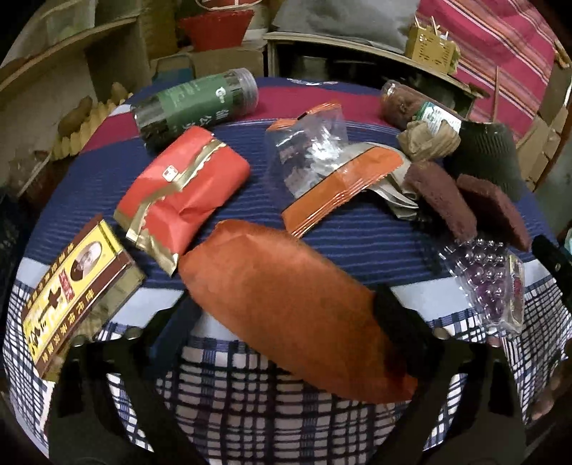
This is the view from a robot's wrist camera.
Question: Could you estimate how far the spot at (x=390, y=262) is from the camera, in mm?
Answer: 125 millimeters

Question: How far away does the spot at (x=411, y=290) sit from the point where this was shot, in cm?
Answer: 11.4 centimeters

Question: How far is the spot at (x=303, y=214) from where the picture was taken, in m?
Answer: 0.127 meters

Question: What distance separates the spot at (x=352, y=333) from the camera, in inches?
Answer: 3.5 inches

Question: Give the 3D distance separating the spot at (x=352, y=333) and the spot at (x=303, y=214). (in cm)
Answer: 7.0 centimeters

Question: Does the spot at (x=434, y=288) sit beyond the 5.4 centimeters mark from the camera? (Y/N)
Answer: Y

